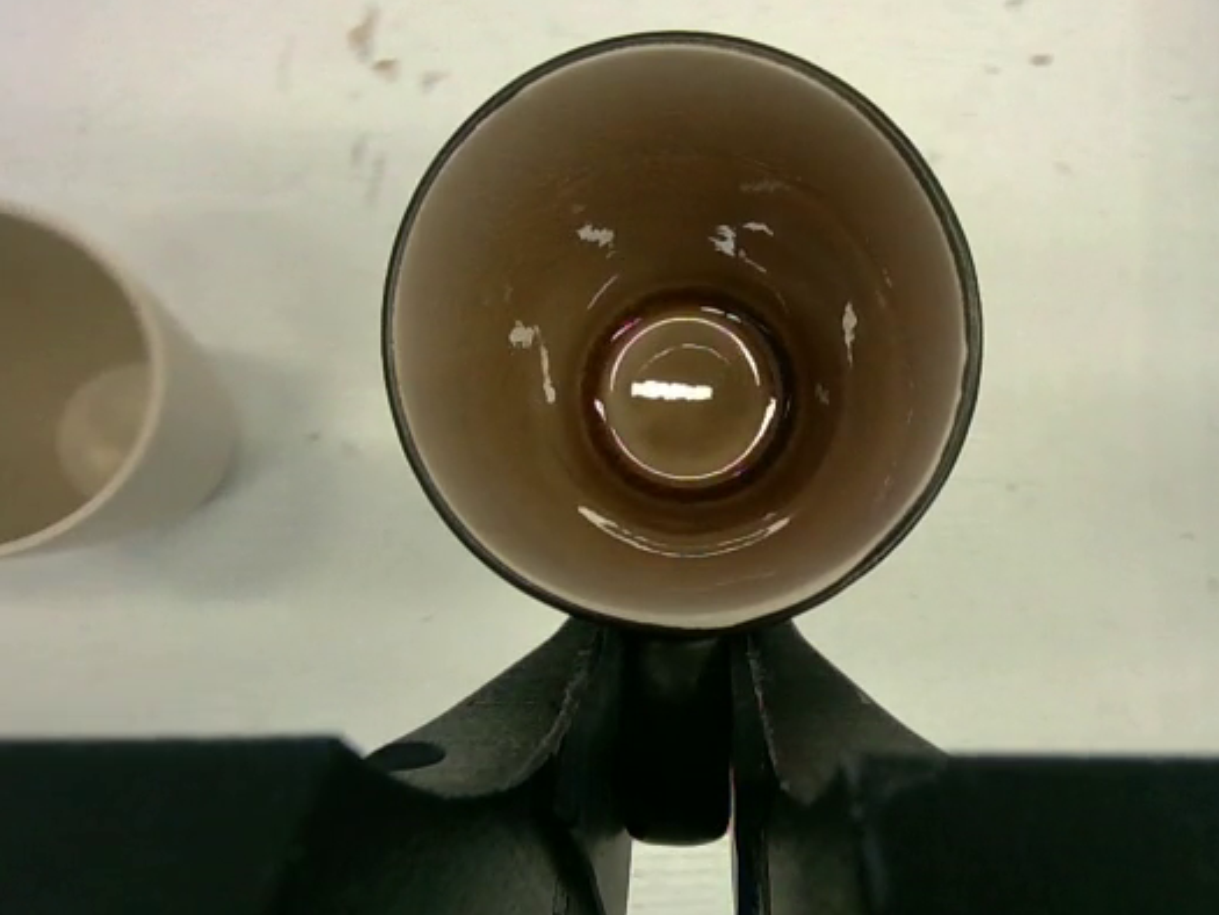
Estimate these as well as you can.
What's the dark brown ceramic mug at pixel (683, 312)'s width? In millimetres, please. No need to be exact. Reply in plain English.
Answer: 65 millimetres, roughly.
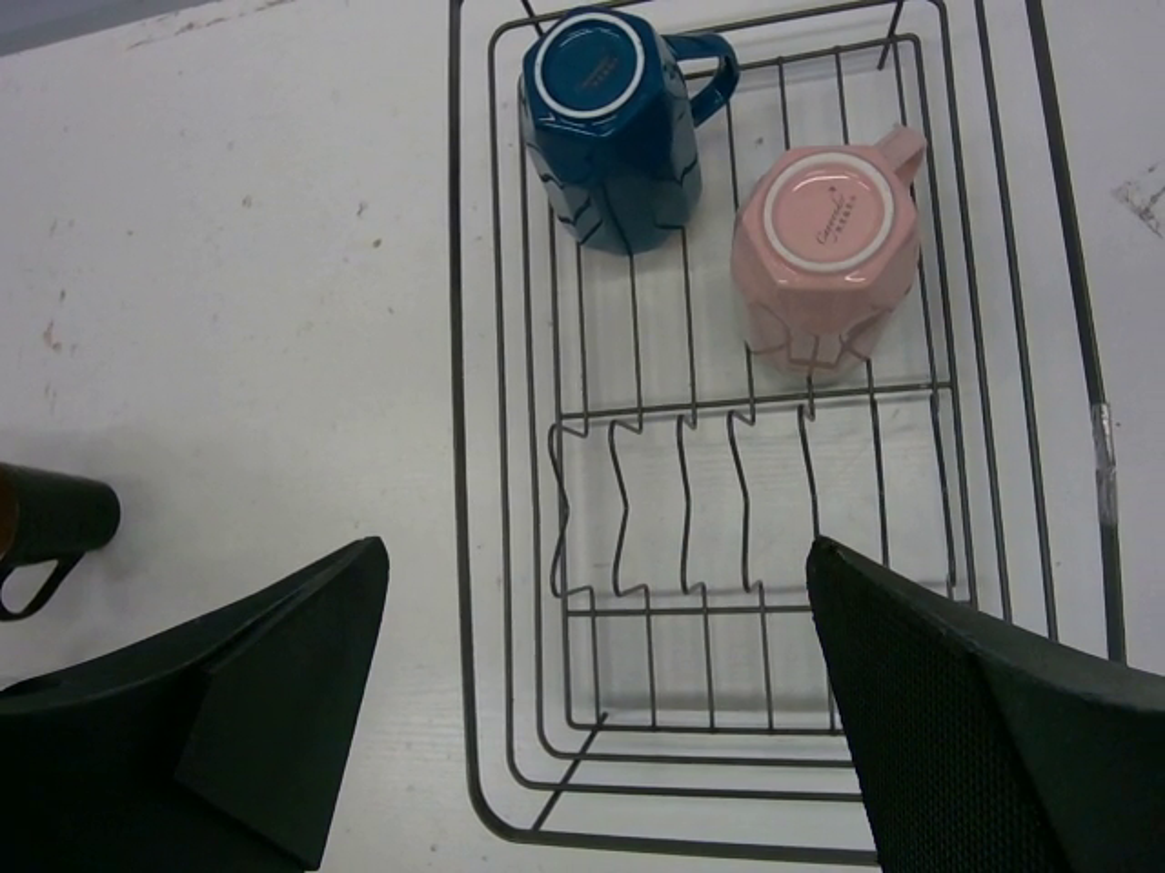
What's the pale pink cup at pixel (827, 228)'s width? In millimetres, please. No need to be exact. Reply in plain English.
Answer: 70 millimetres, roughly.
